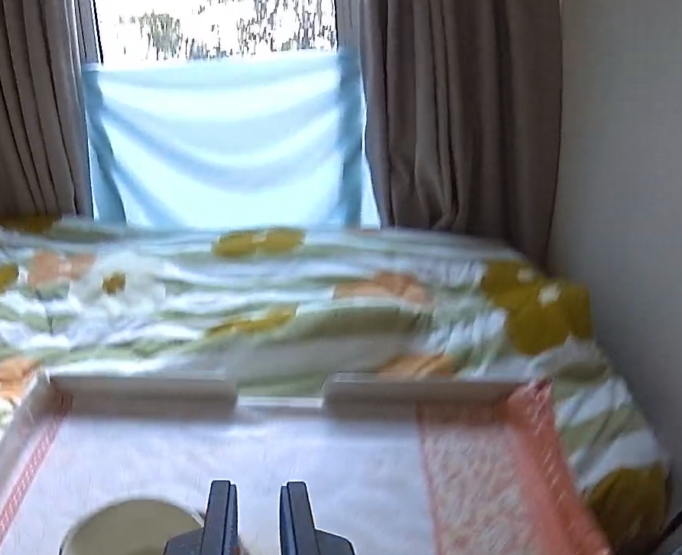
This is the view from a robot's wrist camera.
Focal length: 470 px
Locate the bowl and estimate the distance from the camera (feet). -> [116, 546], 1.0 ft
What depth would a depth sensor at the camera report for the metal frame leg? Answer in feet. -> metal frame leg not found
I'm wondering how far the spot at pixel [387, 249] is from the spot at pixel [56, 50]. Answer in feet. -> 4.3
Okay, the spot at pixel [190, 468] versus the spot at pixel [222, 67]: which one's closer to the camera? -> spot at pixel [190, 468]
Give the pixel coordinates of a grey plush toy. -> no grey plush toy in view
